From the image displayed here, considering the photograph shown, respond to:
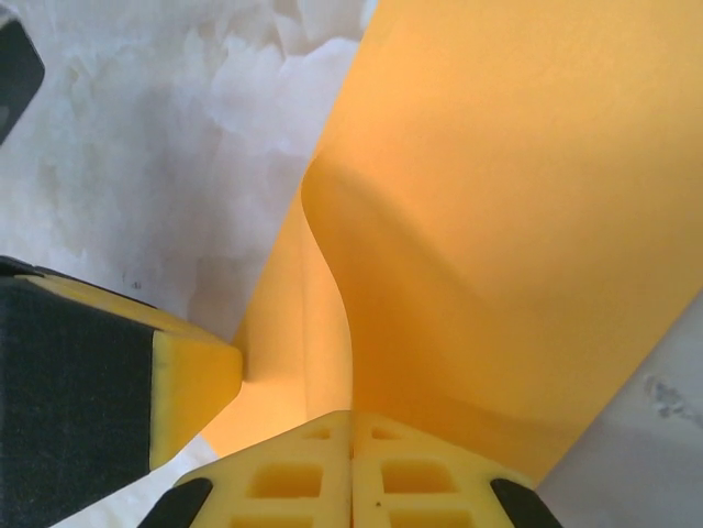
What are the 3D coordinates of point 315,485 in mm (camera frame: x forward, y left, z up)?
(70, 6, -35)

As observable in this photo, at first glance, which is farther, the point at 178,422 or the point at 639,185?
the point at 178,422

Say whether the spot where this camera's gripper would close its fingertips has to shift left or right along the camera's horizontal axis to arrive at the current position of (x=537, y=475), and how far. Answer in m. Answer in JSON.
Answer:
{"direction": "right", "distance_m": 0.041}

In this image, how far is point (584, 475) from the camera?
90 mm

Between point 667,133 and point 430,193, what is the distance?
49 millimetres

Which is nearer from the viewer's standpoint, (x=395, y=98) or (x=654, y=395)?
(x=654, y=395)

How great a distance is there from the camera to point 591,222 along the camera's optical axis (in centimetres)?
8.9

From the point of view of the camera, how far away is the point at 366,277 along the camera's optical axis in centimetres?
11.6

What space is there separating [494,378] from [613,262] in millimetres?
36

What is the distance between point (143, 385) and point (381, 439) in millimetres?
58

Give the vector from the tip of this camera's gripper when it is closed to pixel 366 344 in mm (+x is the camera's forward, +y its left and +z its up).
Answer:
(23, -3, 15)

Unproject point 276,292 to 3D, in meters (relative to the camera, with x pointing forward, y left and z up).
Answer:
(0.135, 0.024, -0.007)

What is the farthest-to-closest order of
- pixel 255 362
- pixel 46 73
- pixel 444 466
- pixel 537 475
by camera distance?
pixel 46 73
pixel 255 362
pixel 537 475
pixel 444 466

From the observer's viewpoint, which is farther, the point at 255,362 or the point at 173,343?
the point at 255,362

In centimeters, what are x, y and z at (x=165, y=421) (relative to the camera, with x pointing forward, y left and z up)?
(10.3, 4.5, -3.7)

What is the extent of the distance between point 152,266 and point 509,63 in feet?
0.467

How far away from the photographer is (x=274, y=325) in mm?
135

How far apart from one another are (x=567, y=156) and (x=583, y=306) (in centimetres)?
3.2

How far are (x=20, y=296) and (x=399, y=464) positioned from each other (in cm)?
8.1

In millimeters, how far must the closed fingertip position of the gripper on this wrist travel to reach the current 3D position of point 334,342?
33

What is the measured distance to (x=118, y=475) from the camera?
9.7 centimetres

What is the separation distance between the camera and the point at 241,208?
0.142 meters

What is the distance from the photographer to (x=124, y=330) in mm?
98

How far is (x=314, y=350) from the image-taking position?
12.6cm

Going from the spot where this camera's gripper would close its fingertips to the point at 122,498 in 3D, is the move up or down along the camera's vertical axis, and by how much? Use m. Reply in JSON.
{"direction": "down", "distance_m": 0.063}

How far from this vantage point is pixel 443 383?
4.16 inches

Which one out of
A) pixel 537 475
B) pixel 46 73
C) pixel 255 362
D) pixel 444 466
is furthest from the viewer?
pixel 46 73
